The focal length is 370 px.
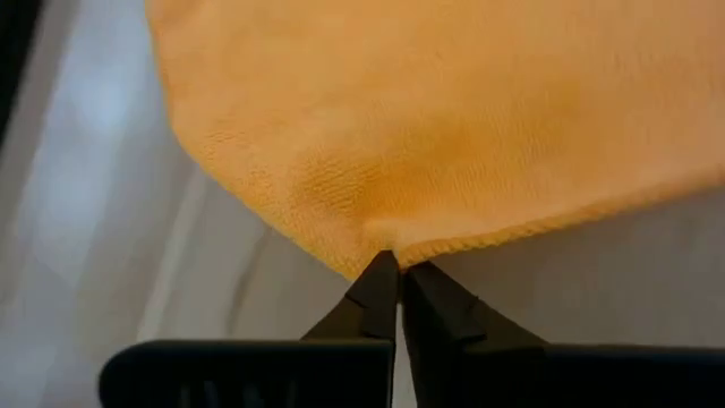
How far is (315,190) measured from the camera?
0.120 metres

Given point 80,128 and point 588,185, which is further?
point 80,128

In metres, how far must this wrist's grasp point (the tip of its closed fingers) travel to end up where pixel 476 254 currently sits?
0.024

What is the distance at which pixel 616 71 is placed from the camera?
0.099 metres

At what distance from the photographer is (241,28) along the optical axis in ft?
0.486

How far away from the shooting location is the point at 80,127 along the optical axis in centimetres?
18.6

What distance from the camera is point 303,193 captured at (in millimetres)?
121

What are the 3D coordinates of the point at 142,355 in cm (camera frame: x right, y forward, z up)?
(-2.1, 3.4, -1.4)

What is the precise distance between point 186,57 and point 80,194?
0.092 m

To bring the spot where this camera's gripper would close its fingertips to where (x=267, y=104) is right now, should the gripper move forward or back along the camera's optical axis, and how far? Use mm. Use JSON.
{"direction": "forward", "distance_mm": 28}

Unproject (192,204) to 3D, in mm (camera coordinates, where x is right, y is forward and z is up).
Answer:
(-74, 155, 1)

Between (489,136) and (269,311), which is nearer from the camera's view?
(489,136)

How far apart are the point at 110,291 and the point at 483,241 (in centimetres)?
16.7

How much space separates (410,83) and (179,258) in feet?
0.387

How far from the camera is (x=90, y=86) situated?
0.186m

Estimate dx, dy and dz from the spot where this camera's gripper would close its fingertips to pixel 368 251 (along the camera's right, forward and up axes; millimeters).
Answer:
(-9, 4, 6)

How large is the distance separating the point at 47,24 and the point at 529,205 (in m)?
0.267

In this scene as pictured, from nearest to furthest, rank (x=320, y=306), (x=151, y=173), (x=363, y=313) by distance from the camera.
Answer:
(x=363, y=313) < (x=320, y=306) < (x=151, y=173)

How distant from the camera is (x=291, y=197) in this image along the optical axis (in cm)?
12.3

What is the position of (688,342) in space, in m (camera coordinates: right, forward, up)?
(0.081, 0.091, -0.034)

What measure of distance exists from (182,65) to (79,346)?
14.1cm

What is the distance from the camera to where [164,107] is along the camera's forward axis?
0.542 feet

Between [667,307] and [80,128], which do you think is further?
[80,128]

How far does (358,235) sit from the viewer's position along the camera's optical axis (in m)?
0.117

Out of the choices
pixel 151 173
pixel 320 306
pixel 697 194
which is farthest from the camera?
pixel 151 173

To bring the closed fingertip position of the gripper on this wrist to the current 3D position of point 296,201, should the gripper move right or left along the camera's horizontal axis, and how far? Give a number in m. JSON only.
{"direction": "left", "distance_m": 0.033}

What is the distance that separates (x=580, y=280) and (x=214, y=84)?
148 millimetres
